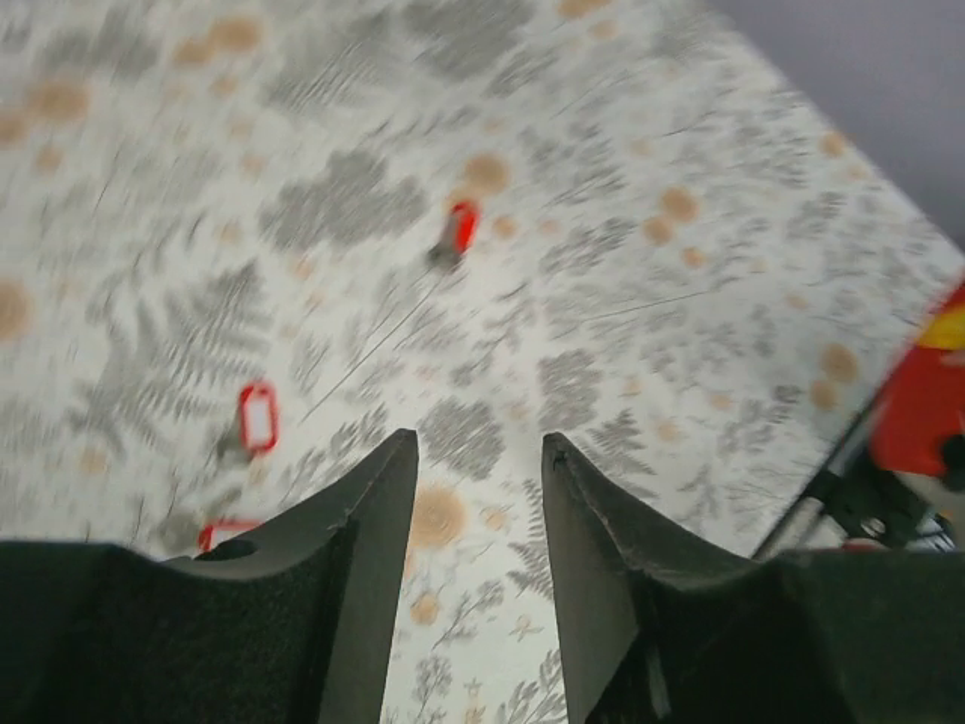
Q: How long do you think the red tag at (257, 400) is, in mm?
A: ~48 millimetres
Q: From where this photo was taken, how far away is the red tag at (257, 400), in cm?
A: ~38.7 centimetres
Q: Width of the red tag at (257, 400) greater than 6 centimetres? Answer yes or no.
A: No
